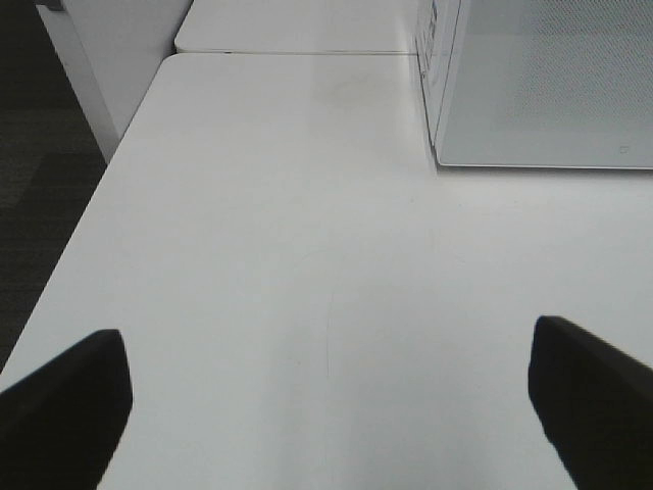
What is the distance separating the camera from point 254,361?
372 mm

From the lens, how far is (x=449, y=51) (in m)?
0.424

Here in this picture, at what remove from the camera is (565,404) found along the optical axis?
10.6 cm

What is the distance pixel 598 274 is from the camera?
1.361ft

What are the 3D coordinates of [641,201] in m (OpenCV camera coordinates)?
(0.289, -0.019, 0.464)

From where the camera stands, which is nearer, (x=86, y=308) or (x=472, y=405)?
(x=472, y=405)

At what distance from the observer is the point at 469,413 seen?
0.344m

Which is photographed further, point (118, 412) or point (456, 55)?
point (456, 55)

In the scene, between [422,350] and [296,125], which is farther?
[296,125]

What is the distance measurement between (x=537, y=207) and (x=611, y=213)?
6.4cm

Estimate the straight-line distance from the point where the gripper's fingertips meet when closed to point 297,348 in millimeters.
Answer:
265

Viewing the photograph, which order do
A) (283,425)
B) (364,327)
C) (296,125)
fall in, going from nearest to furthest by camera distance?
(283,425), (364,327), (296,125)

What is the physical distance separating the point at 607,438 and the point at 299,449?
27.1cm

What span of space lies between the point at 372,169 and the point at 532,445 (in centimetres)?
27.5

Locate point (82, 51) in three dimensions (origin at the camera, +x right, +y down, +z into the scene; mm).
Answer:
(-229, -161, 479)

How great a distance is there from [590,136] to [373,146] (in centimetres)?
19.8

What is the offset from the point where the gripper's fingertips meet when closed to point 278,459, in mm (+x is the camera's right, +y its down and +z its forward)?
(-30, 121, 207)

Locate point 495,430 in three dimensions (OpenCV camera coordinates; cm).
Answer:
(11.3, 13.7, 33.7)

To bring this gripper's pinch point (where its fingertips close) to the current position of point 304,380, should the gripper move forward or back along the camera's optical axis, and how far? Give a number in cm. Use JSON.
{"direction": "forward", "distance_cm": 24.1}

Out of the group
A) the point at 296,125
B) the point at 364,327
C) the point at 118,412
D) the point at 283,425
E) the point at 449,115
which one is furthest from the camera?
the point at 296,125

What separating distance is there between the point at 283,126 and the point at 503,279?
279 mm

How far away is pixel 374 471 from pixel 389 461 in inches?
0.43

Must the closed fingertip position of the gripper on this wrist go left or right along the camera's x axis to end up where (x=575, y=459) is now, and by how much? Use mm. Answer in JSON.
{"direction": "right", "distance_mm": 51}

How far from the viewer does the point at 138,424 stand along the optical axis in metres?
0.345

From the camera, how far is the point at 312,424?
0.342m

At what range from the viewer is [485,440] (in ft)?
1.093

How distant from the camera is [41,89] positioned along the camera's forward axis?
1.707 m
